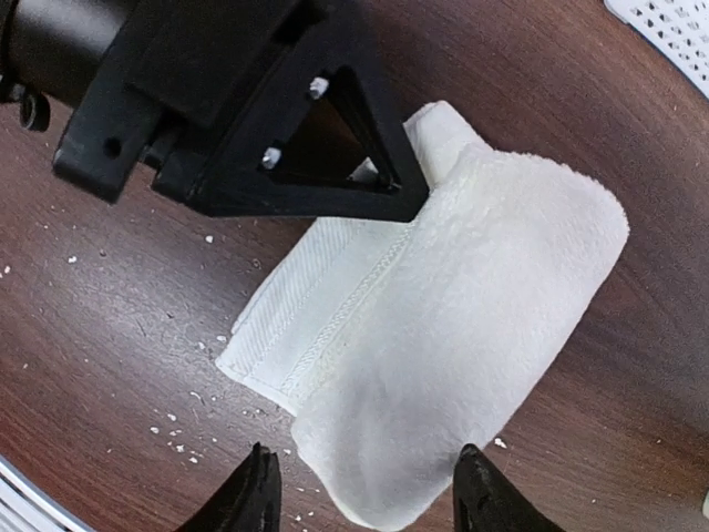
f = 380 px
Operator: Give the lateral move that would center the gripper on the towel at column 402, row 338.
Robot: 1.1 centimeters to the right or so.
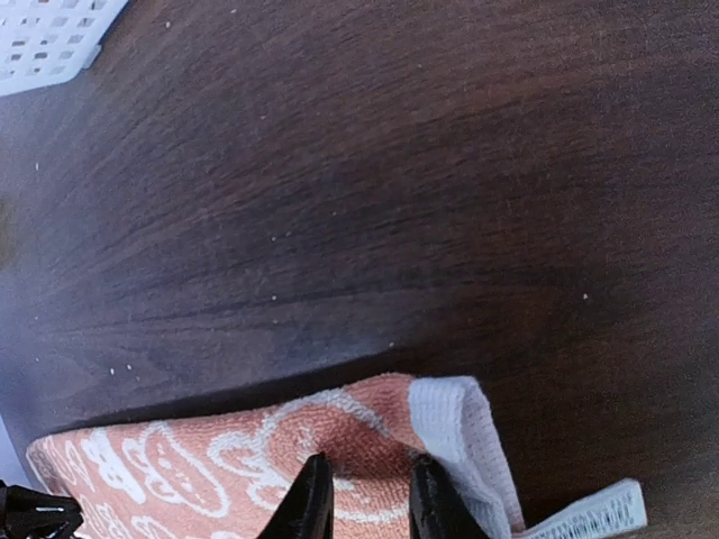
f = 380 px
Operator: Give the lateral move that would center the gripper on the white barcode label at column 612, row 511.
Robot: 6.2 centimeters to the right or so.
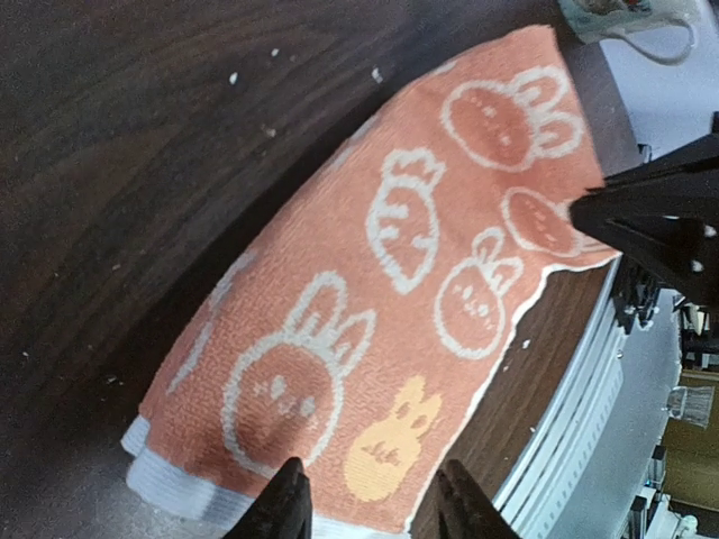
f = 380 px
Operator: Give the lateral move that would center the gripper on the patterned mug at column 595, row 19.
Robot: 21.9 centimeters to the right or so.
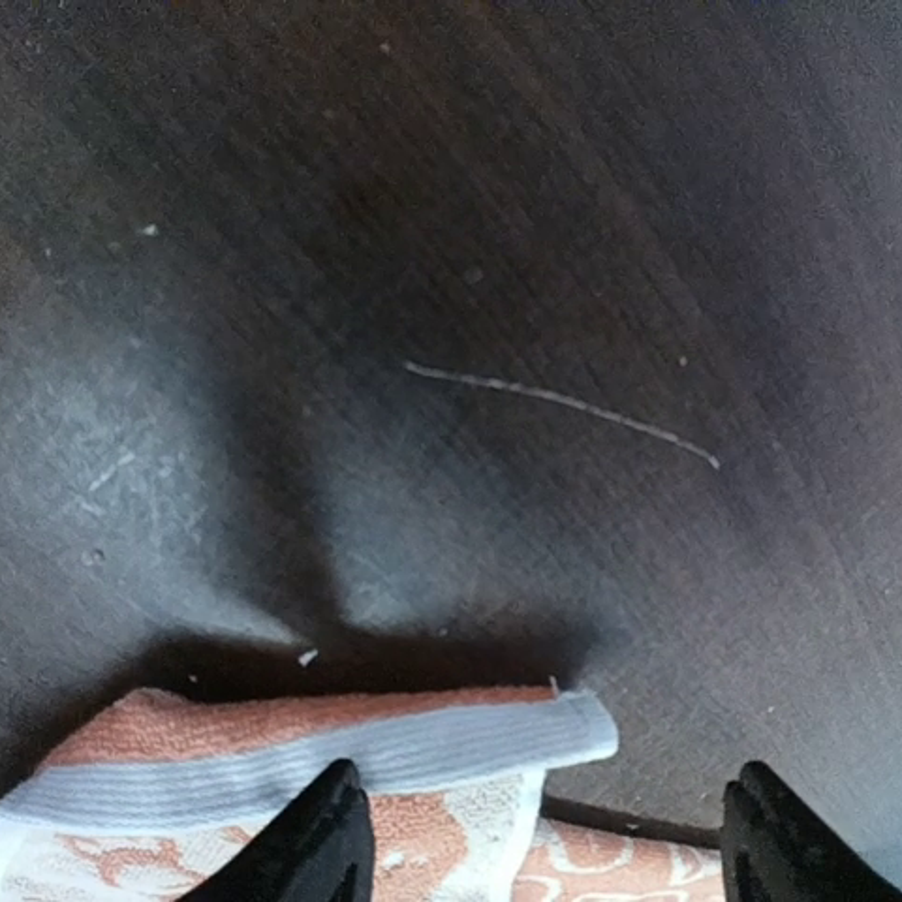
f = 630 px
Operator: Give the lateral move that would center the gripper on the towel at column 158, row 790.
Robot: 6.5 centimeters to the left or so.
